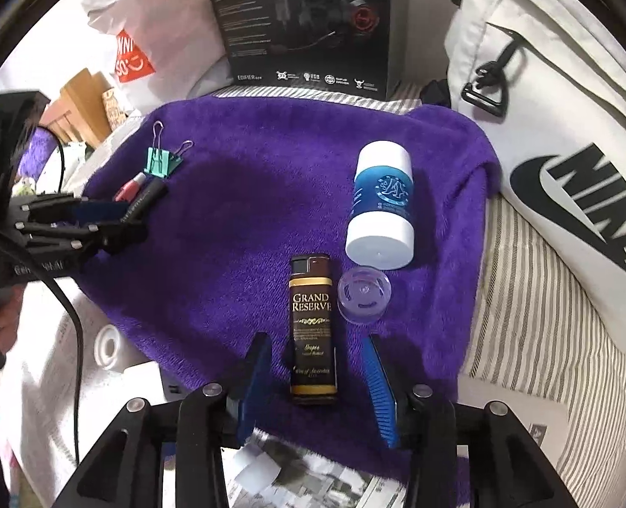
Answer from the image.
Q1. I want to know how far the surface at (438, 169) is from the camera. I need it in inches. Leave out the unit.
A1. 6.4

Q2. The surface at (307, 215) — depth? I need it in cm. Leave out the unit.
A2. 17.1

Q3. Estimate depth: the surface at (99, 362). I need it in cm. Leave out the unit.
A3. 11.1

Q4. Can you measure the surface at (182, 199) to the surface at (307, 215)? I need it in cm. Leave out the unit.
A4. 10.9

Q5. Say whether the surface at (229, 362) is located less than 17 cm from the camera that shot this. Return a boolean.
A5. true

